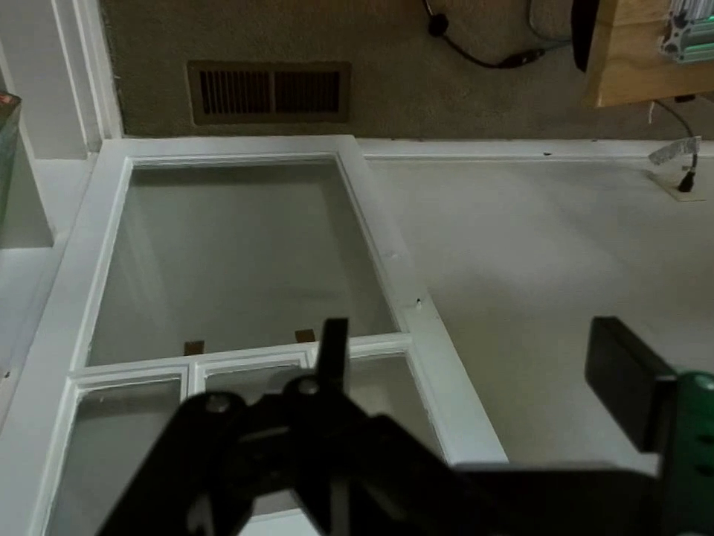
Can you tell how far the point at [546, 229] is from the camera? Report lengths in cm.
105.2 centimeters

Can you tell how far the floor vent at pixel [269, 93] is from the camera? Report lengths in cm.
114.9 centimeters

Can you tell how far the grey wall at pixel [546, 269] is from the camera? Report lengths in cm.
95.0 centimeters

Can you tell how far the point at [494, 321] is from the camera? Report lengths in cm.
82.9 centimeters

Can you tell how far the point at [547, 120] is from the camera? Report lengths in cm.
131.5 centimeters

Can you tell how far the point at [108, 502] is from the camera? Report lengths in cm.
55.4 centimeters

